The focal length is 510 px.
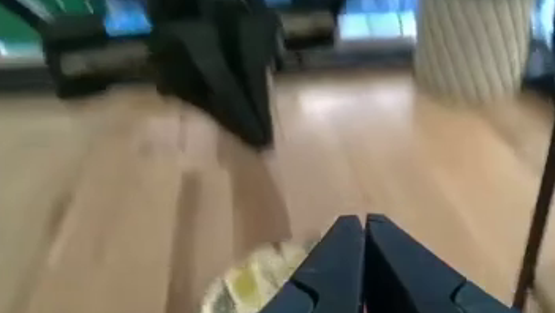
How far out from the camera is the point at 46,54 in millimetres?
268

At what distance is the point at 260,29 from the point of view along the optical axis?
0.299 m

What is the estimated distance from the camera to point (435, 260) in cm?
7.9

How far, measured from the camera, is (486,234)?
0.379m

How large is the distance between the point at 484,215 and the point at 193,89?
251mm

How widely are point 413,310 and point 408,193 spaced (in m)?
0.378

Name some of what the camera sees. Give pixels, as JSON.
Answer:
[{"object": "floral bowl", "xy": [245, 293]}]

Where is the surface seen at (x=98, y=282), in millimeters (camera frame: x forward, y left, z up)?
(357, 120, -85)

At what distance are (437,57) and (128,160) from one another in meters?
0.358

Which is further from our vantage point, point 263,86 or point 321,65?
point 321,65

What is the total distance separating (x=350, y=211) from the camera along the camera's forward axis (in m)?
0.416

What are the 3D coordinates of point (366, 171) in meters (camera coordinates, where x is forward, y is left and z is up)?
(0.466, -0.082, -0.014)

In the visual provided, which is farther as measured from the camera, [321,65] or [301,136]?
[321,65]

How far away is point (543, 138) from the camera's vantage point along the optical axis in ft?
1.645

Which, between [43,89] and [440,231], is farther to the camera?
[43,89]

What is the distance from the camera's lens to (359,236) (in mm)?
91

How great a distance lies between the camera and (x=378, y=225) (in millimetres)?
98

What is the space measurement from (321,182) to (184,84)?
18.8 cm
